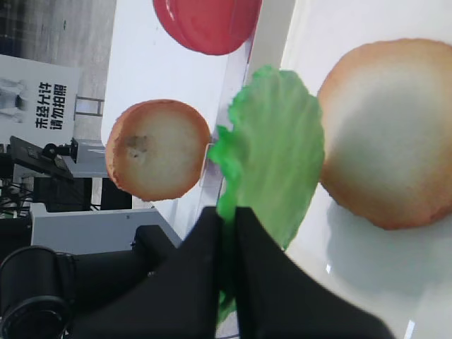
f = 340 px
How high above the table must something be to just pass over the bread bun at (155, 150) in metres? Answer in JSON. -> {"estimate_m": 0.101}
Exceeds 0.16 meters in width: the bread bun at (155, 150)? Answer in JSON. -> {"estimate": false}
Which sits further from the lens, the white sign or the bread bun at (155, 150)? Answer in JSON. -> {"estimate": "white sign"}
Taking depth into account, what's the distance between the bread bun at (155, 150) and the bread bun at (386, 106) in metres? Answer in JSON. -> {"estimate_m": 0.194}
